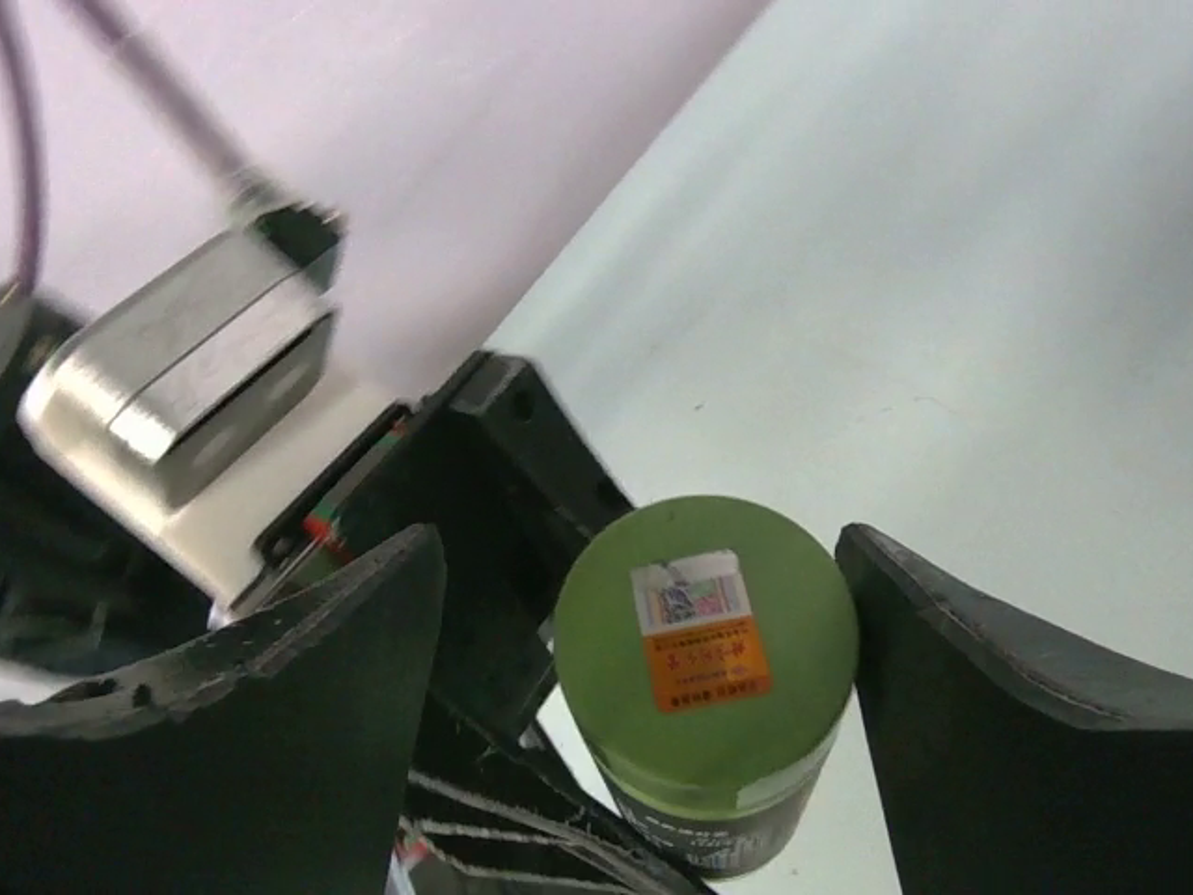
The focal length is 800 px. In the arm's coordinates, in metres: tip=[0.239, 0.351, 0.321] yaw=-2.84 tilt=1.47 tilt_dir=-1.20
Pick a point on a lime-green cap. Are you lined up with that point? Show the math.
Lime-green cap: at (692, 759)
Spot straight below the gripper: (639, 542)
Gap right in the picture ≈ 0.014 m
Gap up in the picture ≈ -0.041 m
Picture right, in the arm's axes = (cos(yaw), sin(yaw)) = (cos(-2.84), sin(-2.84)) = (-0.955, -0.297)
Picture up, in the arm's axes = (-sin(yaw), cos(yaw)) = (0.297, -0.955)
Move = gap right * picture right + gap up * picture up = 0.014 * (-0.955, -0.297) + (-0.041) * (0.297, -0.955) = (-0.026, 0.035) m
Target = tip + move = (0.239, 0.351) + (-0.026, 0.035) = (0.213, 0.386) m
Length of the move = sqrt((-0.026)^2 + 0.035^2) = 0.044 m
Lined up (within 0.02 m)? 0.044 >= 0.02, so no
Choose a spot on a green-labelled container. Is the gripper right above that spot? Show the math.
Green-labelled container: at (703, 616)
Spot straight below the gripper: (639, 542)
Gap right in the picture ≈ 0.017 m
Gap up in the picture ≈ -0.020 m
Picture right, in the arm's axes = (cos(yaw), sin(yaw)) = (cos(-2.84), sin(-2.84)) = (-0.955, -0.297)
Picture up, in the arm's axes = (-sin(yaw), cos(yaw)) = (0.297, -0.955)
Move = gap right * picture right + gap up * picture up = 0.017 * (-0.955, -0.297) + (-0.020) * (0.297, -0.955) = (-0.022, 0.014) m
Target = tip + move = (0.239, 0.351) + (-0.022, 0.014) = (0.217, 0.365) m
Length of the move = sqrt((-0.022)^2 + 0.014^2) = 0.026 m
Lined up (within 0.02 m)? 0.026 >= 0.02, so no
